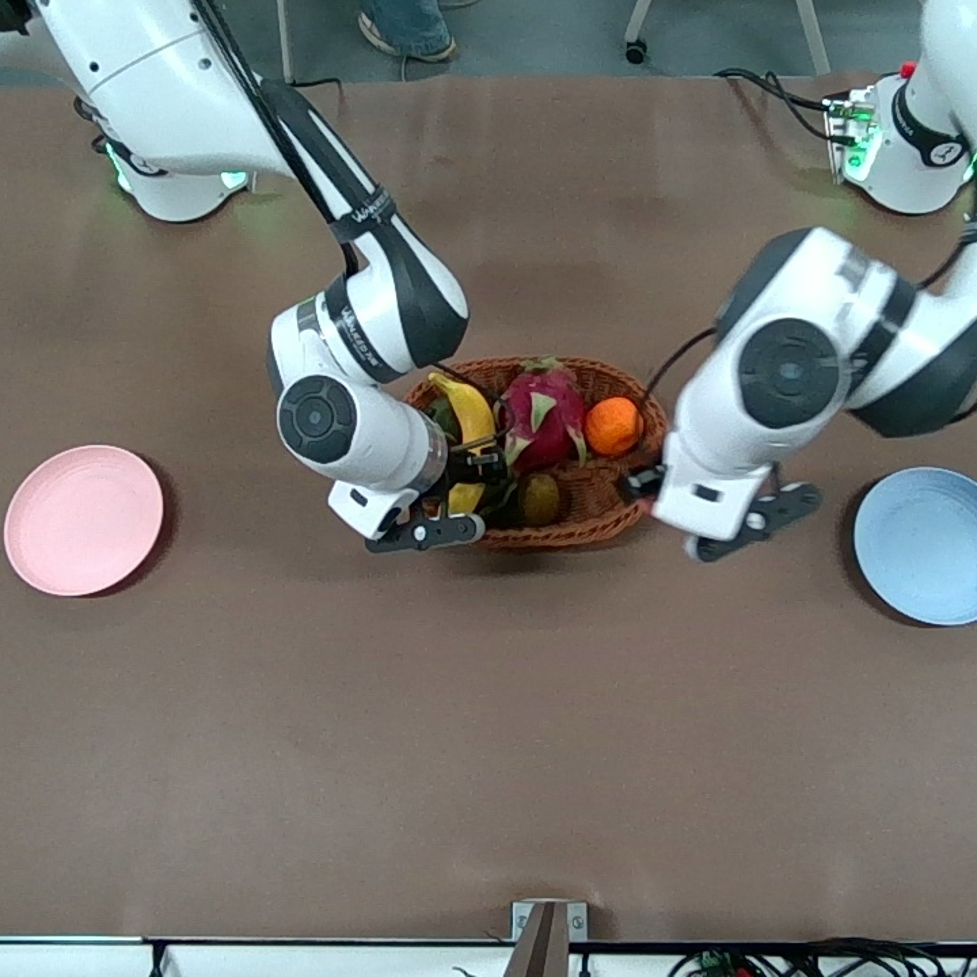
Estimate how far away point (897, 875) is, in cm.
97.6
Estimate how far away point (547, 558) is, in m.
1.104
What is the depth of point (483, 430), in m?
1.062
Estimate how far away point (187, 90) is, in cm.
64.7
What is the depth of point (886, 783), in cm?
100.8
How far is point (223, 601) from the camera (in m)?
1.098
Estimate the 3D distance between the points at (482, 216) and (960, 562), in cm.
79.7
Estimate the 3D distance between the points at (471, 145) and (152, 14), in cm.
74.3
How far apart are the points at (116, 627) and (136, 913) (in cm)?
32.7
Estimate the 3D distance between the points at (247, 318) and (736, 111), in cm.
79.3
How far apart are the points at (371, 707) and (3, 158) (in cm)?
101.3
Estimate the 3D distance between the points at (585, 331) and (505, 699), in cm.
51.1
